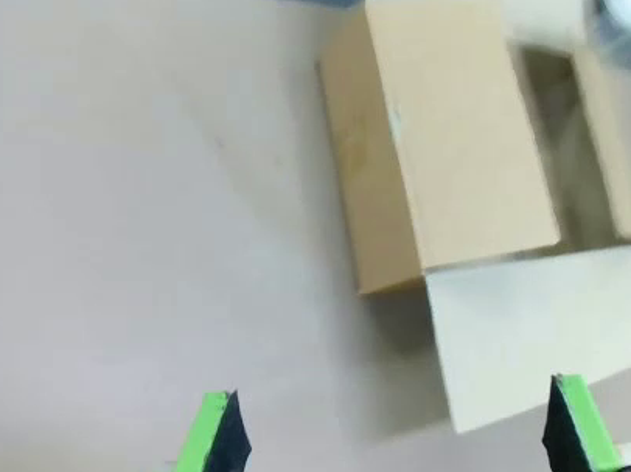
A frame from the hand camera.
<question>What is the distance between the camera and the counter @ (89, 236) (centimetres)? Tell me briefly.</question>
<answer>Maybe 42.3 cm.</answer>
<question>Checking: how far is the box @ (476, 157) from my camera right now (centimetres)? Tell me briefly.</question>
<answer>45.2 cm, roughly.</answer>
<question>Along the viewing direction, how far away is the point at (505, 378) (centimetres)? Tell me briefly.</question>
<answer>Around 45.5 cm.</answer>
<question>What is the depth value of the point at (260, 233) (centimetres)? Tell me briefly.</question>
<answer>Close to 49.0 cm.</answer>
